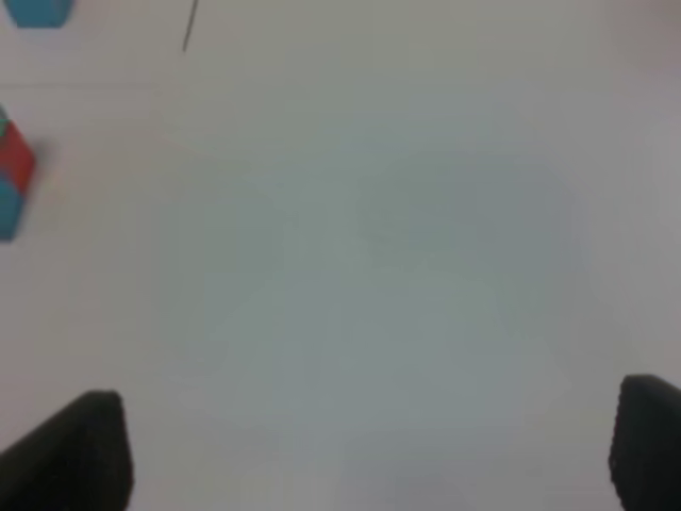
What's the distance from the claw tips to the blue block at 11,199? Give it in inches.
~16.5 inches

